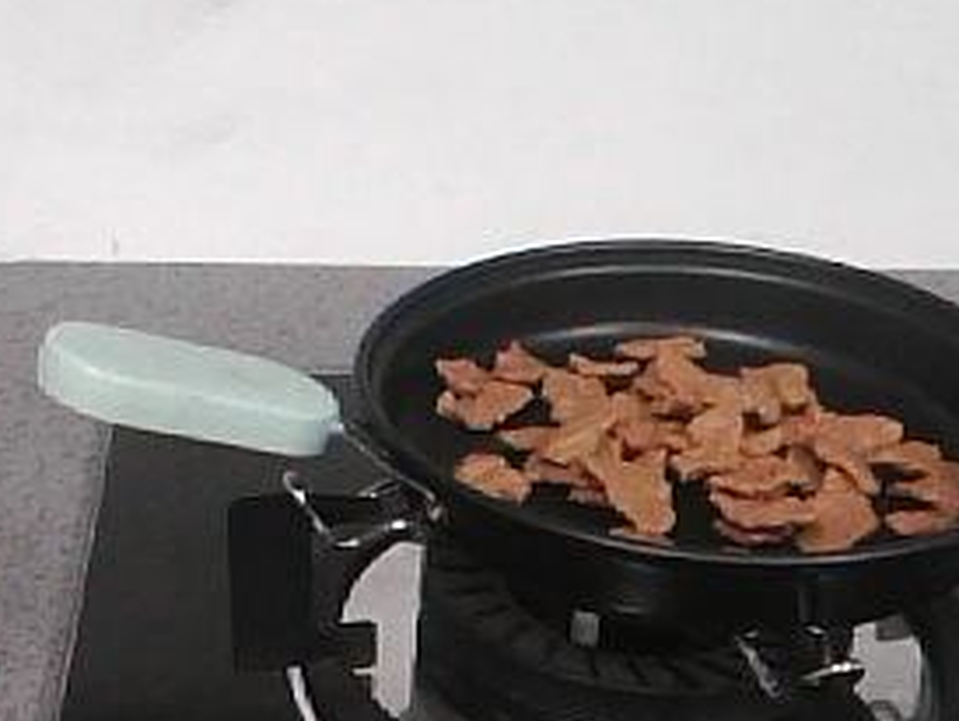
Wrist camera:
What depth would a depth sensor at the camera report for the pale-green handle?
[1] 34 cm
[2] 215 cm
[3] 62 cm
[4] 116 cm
1

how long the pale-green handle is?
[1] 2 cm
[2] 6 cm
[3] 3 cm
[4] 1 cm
2

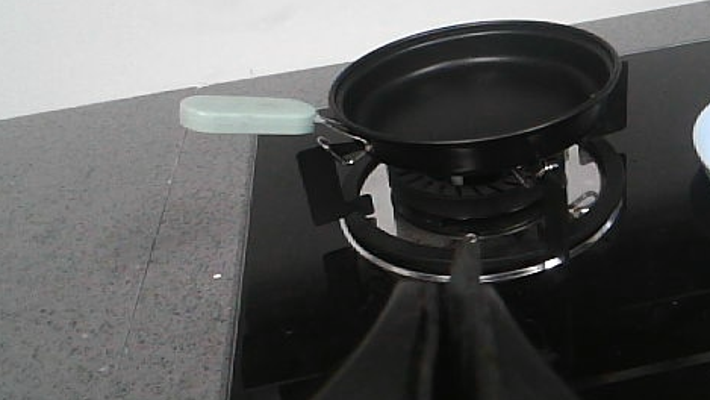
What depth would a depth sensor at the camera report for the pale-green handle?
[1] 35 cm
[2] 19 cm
1

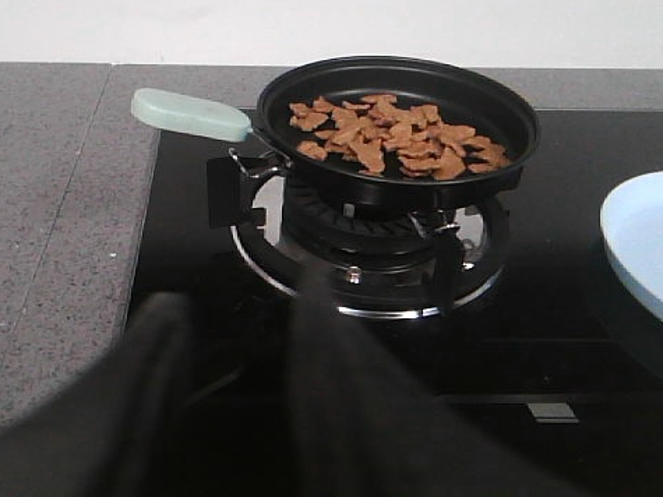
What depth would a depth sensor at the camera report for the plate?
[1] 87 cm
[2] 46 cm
2

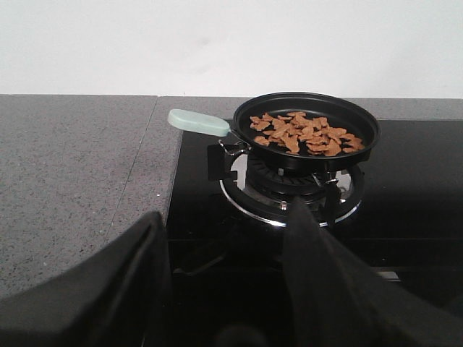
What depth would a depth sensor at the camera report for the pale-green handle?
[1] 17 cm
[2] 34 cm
2

